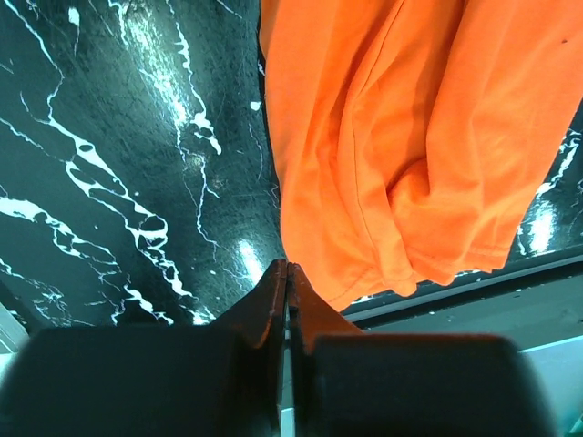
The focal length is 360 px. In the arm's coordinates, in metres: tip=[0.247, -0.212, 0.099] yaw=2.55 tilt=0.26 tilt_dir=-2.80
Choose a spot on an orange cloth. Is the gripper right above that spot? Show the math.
Orange cloth: pixel (420, 114)
Spot straight below the gripper: (267, 165)
Offset right in the picture: about 0.089 m
Offset up in the picture: about 0.031 m
Picture right, in the arm's axes = (cos(yaw), sin(yaw)) = (cos(2.55), sin(2.55)) = (-0.830, 0.558)
Picture up, in the arm's axes = (-sin(yaw), cos(yaw)) = (-0.558, -0.830)
Move = offset right * picture right + offset up * picture up = 0.089 * (-0.830, 0.558) + 0.031 * (-0.558, -0.830) = (-0.091, 0.024) m
New position = tip + move = (0.247, -0.212) + (-0.091, 0.024) = (0.156, -0.188) m
Length of the move = sqrt((-0.091)^2 + 0.024^2) = 0.094 m
Lined up (within 0.02 m)? 0.094 >= 0.02, so no
